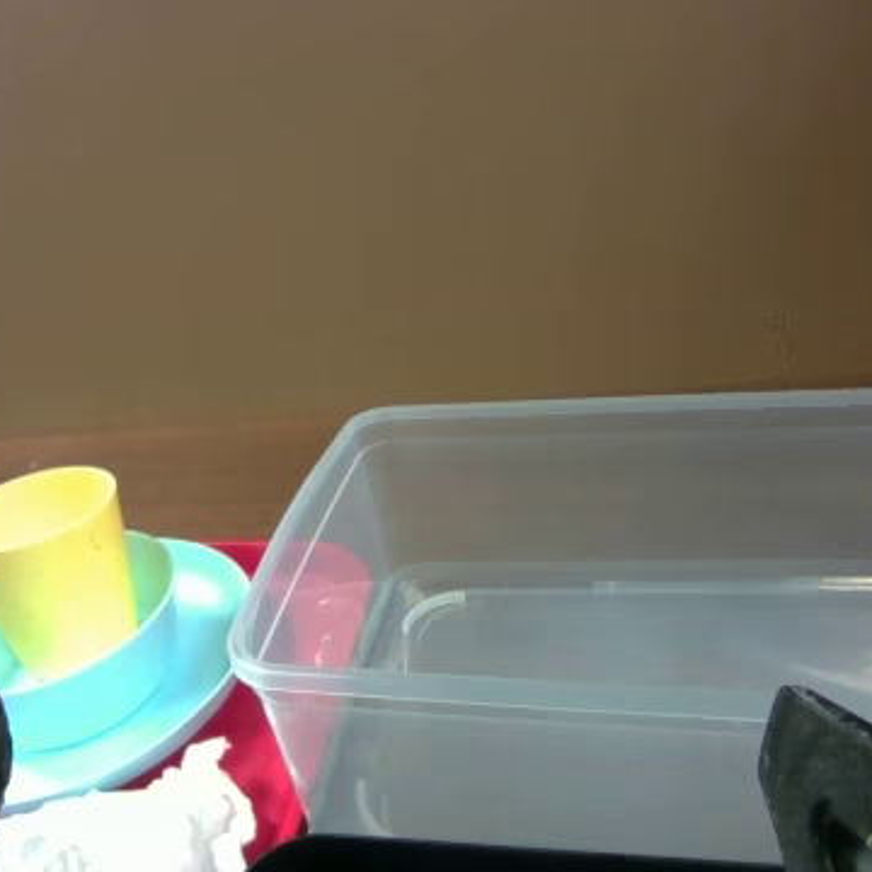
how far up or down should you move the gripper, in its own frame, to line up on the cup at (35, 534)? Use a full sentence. The up/down move of the end effector in its own frame that lines it up with the cup at (35, 534) is 12.0 cm down.
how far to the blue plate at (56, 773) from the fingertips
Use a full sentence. Distance from the claw tips to the blue plate at (56, 773) is estimated at 28.3 cm.
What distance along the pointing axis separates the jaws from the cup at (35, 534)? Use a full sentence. The gripper's remaining advance to be level with the cup at (35, 534) is 23.4 cm.
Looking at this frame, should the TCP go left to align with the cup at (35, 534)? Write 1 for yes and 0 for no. 1
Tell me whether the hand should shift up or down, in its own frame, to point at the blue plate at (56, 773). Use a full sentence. In the gripper's own frame, the vertical direction toward the blue plate at (56, 773) is down.
